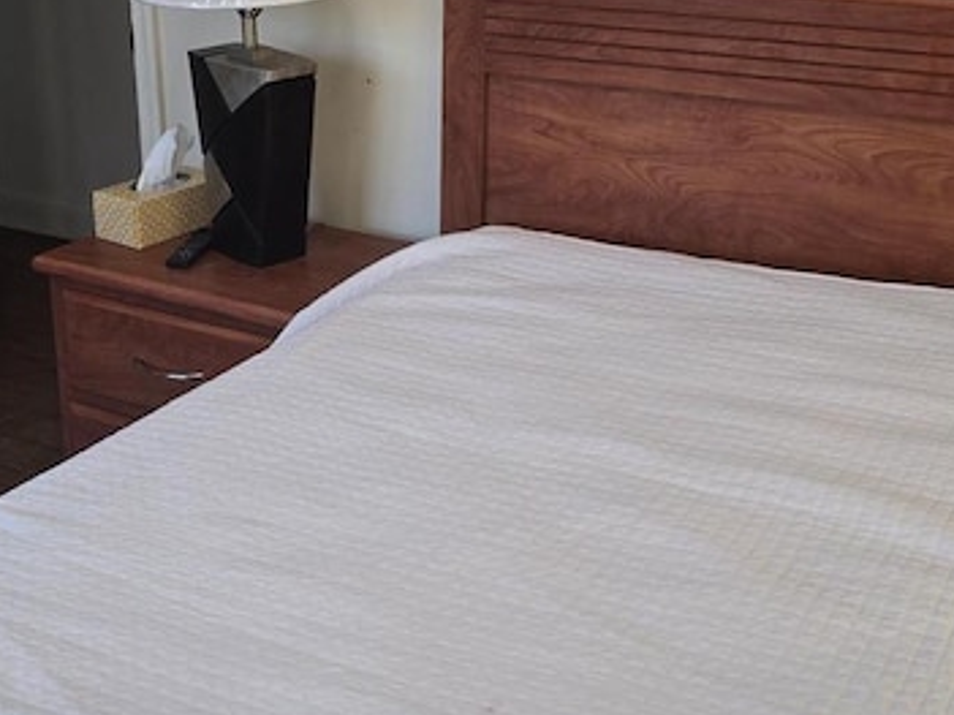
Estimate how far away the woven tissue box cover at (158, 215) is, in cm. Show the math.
Endpoints: (93, 222), (222, 200)
Real span ~ 23.2 cm
Span in pixels = sqrt((222 - 93)**2 + (222 - 200)**2) = 131 px
Focal length ~ 1490 px
Depth = focal length * real span / span in pixels = 1490 * 23.2 / 131 = 263.9 cm
